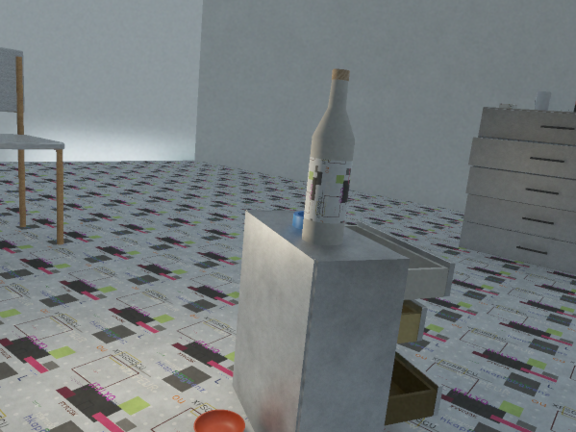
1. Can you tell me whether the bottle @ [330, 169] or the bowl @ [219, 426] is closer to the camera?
the bottle
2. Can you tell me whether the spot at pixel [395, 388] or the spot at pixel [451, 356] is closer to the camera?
the spot at pixel [395, 388]
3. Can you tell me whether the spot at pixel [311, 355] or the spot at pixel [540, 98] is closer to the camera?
the spot at pixel [311, 355]
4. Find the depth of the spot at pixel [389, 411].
0.881m
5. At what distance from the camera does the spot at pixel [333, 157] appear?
0.791m
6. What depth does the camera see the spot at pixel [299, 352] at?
0.773m
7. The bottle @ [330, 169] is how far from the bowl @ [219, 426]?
0.600m
